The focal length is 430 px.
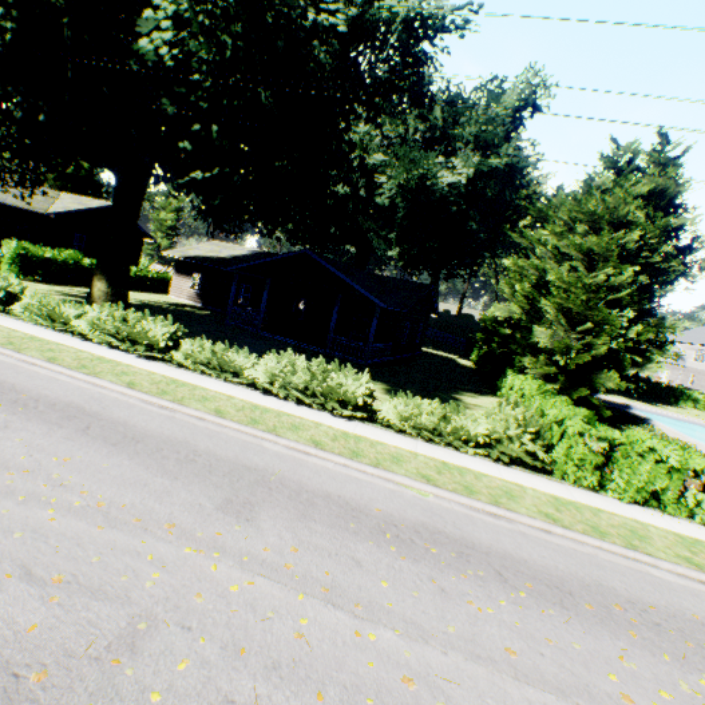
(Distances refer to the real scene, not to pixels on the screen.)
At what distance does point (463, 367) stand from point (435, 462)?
25.8 meters

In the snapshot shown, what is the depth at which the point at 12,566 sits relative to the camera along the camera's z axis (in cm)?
474

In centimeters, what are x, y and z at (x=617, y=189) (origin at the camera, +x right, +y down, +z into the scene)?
(1238, -773, 2034)

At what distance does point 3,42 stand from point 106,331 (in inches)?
358

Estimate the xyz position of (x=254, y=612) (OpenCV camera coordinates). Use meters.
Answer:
(-1.14, 2.96, 5.07)

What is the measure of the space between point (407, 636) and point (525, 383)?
16.3 metres

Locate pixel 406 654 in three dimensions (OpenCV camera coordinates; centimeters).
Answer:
(58, 336, 506)

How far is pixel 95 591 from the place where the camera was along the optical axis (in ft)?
15.5

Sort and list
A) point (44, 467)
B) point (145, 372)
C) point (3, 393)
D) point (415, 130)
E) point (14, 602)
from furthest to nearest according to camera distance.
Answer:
point (415, 130), point (145, 372), point (3, 393), point (44, 467), point (14, 602)

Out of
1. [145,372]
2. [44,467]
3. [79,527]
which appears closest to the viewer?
[79,527]

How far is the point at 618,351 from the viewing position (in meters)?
41.5

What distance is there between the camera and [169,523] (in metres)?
6.19

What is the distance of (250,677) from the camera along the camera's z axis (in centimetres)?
427

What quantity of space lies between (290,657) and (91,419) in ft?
22.0

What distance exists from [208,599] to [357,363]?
2008 cm

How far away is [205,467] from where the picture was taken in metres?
8.12

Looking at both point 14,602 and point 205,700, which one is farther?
point 14,602

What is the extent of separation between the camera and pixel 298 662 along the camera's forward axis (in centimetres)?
458

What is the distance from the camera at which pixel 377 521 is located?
7.84 meters

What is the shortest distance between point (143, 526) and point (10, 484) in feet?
6.90

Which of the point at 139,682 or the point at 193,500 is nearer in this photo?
the point at 139,682

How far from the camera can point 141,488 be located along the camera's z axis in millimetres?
6857

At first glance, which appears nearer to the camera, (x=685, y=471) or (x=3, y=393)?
(x=3, y=393)
